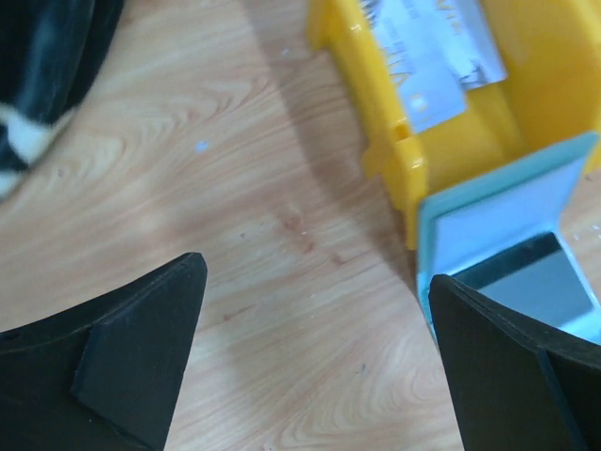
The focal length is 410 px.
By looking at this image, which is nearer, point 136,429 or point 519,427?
point 519,427

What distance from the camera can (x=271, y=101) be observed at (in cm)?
26.1

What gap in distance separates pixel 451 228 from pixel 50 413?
185mm

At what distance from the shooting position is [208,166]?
0.836ft

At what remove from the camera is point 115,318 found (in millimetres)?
96

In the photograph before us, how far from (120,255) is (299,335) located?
11.8 centimetres

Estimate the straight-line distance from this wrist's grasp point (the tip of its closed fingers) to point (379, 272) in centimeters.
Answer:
11.3

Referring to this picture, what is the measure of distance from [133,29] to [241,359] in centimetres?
21.9

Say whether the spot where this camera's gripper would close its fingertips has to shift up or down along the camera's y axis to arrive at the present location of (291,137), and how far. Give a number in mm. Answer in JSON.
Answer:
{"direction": "up", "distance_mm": 76}

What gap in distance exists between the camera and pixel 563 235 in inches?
10.21

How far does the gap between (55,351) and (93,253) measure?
189mm

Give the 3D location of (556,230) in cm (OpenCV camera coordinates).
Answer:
(16.0, 0.3, 24.7)

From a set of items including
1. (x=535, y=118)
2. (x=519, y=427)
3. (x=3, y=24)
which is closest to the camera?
(x=519, y=427)

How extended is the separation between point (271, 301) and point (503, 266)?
0.467 ft

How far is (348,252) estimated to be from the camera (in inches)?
9.95

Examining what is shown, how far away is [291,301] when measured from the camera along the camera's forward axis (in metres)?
0.248

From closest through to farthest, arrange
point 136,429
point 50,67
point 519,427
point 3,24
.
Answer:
point 519,427 < point 136,429 < point 3,24 < point 50,67

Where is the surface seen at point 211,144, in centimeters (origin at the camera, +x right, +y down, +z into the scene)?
(-5.5, -5.1, 25.7)

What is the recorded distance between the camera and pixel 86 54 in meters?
0.236

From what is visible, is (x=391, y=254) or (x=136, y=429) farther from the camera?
(x=391, y=254)

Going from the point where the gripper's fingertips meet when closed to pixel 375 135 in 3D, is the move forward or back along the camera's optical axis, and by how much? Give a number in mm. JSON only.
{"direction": "forward", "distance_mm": 72}

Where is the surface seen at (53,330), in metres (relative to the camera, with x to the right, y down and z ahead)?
(-0.054, 0.023, 0.090)

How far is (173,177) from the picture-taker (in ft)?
0.831

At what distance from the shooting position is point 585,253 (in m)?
0.259

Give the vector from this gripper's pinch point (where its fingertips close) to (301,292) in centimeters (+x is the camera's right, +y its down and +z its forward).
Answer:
(-0.3, 2.1, 10.0)

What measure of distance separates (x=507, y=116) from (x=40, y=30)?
272 millimetres
